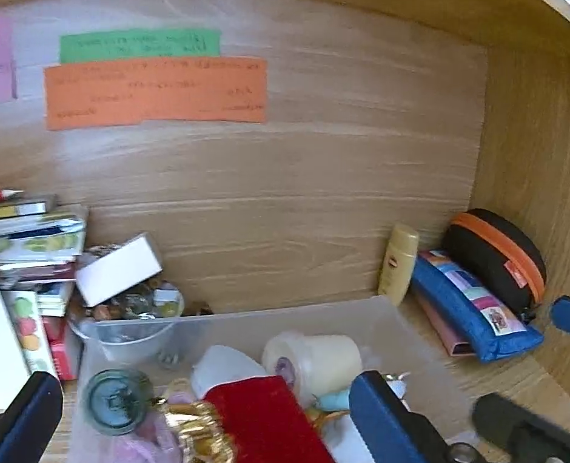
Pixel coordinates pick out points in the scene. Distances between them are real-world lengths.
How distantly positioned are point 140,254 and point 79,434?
0.159m

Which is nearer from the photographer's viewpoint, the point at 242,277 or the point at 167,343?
the point at 167,343

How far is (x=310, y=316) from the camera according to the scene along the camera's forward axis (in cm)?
30.8

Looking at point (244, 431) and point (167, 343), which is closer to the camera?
point (244, 431)

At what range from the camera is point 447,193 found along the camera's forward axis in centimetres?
48.2

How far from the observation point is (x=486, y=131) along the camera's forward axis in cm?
45.5

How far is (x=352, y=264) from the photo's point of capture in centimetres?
46.6

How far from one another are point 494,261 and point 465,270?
0.163 ft

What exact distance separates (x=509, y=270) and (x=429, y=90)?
8.91 inches

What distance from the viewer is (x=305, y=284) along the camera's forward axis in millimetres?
450

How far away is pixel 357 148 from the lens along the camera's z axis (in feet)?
1.341

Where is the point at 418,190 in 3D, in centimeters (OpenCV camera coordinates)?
(17.5, -5.5, 46.2)

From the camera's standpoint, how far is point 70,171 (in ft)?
0.995

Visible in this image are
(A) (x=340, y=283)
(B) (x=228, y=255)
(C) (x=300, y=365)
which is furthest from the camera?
(A) (x=340, y=283)

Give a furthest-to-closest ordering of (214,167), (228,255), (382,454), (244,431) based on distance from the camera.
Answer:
1. (228,255)
2. (214,167)
3. (244,431)
4. (382,454)

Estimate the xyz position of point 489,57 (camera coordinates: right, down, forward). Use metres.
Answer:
(0.295, -0.242, 0.421)

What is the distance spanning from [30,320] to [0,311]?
0.031m

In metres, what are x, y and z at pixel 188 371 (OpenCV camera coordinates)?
(-0.082, 0.123, 0.303)

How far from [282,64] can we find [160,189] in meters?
0.173

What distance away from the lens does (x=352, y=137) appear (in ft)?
1.317

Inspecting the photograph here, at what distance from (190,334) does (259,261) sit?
14.7 centimetres

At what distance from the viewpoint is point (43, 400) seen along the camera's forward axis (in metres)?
0.079
